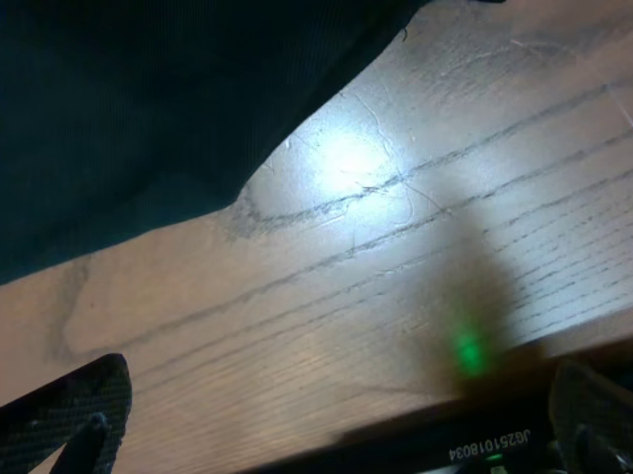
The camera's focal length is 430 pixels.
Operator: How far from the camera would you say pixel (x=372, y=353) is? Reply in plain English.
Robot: From where the picture was taken, pixel (x=372, y=353) is about 0.212 m away.
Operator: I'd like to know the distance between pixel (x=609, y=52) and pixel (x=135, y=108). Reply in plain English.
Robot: The 3D distance between pixel (x=609, y=52) and pixel (x=135, y=108) comes to 0.142 m.
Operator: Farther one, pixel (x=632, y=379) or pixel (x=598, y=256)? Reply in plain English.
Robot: Between pixel (x=632, y=379) and pixel (x=598, y=256), the object deeper in the scene is pixel (x=632, y=379).
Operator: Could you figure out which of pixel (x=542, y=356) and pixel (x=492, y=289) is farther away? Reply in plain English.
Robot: Comparing how far pixel (x=542, y=356) and pixel (x=492, y=289) are from the camera, the farther is pixel (x=542, y=356).
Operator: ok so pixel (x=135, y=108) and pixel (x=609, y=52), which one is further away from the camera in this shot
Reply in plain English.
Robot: Between pixel (x=135, y=108) and pixel (x=609, y=52), the more distant from the lens is pixel (x=135, y=108).
